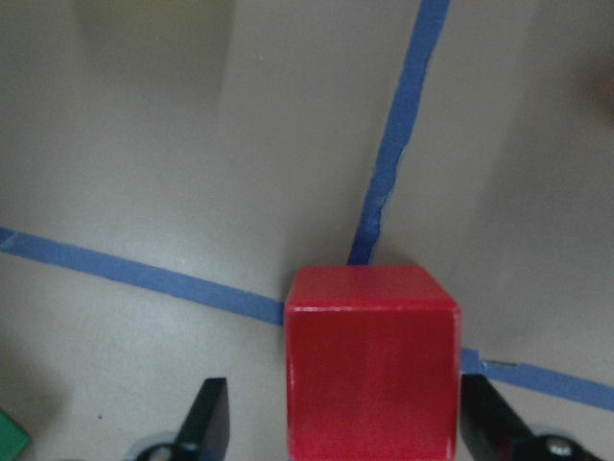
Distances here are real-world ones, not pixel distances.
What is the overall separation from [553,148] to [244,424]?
16.1cm

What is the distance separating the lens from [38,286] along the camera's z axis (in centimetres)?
18.0

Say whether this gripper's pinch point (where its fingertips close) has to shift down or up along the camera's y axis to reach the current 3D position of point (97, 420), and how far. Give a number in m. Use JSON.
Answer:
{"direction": "down", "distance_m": 0.022}

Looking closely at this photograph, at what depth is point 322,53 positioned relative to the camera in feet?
0.529

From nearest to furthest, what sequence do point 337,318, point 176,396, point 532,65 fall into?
point 337,318
point 532,65
point 176,396

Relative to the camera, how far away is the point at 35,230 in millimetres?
177

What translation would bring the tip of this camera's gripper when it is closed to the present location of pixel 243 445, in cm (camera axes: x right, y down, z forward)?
(-3.9, 3.2, 2.5)

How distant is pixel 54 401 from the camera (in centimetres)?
18.7

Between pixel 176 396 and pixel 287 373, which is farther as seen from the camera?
pixel 176 396

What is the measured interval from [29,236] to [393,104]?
15.1 centimetres

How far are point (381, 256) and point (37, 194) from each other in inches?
5.36

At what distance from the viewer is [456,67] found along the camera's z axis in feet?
0.523

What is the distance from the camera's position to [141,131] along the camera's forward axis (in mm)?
169

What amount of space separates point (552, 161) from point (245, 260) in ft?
0.393

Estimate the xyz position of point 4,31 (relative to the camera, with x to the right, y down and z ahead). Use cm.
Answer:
(-11.5, -7.5, 16.6)

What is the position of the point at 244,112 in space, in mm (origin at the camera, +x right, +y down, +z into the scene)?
(-24, -44, 166)

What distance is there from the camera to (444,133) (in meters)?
0.163

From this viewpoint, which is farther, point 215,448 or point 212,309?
point 212,309

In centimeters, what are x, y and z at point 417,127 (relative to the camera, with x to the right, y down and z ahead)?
(4.0, -3.8, 16.3)

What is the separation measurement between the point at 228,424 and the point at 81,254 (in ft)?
0.290

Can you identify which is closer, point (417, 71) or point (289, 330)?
point (289, 330)

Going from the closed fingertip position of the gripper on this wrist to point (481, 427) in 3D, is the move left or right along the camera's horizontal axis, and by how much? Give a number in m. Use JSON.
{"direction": "right", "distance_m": 0.039}

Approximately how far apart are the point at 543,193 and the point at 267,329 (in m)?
0.117

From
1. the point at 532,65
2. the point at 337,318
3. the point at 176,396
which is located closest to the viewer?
the point at 337,318

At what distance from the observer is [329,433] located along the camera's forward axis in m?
0.129

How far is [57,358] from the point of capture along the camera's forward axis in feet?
0.605

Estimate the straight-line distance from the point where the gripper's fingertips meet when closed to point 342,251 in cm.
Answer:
5.1
